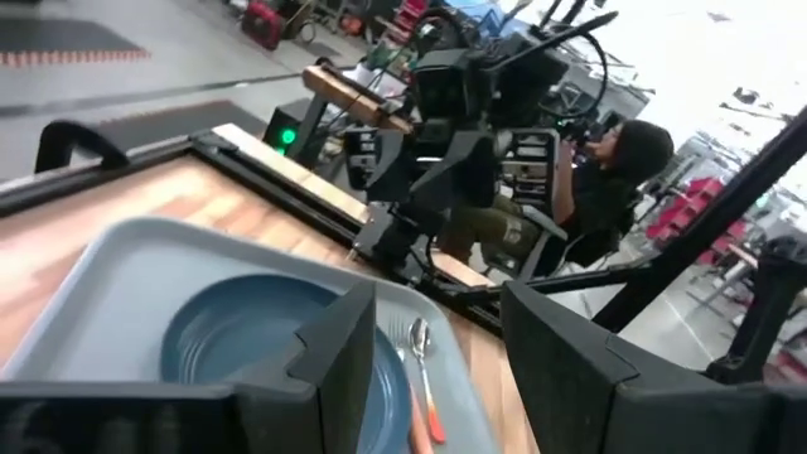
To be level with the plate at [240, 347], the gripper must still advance 0.254 m.
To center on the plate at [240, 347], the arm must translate left.
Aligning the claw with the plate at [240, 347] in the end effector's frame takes 0.182 m to the left and 0.200 m down.
